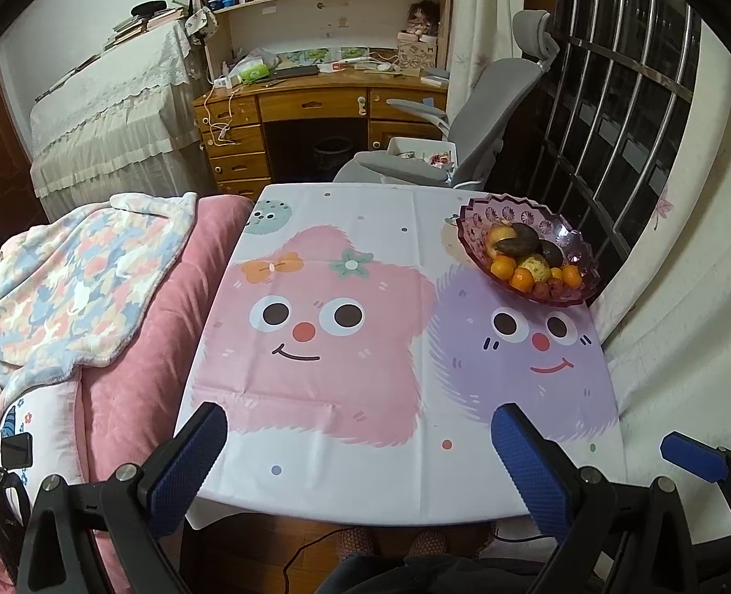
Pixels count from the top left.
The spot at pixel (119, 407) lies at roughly 48.5 cm from the camera.
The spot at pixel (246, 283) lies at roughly 51.5 cm from the camera.
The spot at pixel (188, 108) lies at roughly 120.7 cm from the camera.
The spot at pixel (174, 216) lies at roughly 80.5 cm from the camera.
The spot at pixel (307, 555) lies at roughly 72.8 cm from the camera.
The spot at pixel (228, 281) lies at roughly 51.9 cm from the camera.
